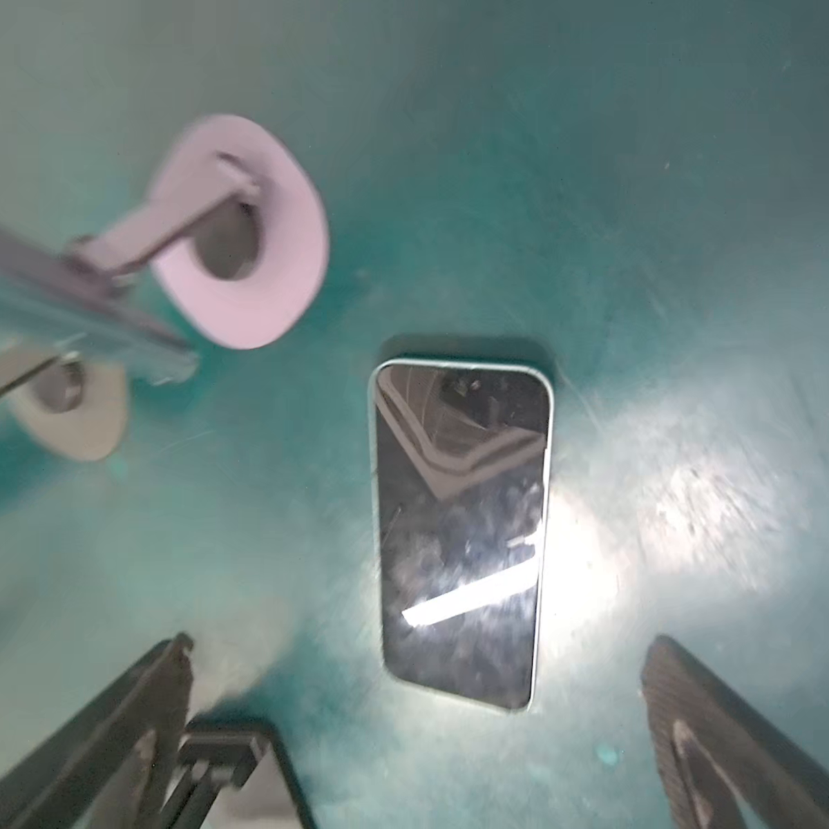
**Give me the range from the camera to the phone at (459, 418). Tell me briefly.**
Measured from the camera, the phone at (459, 418) is 0.190 metres away.

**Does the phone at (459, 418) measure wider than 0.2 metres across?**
no

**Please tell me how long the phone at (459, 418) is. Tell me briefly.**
End to end, the phone at (459, 418) spans about 0.151 metres.

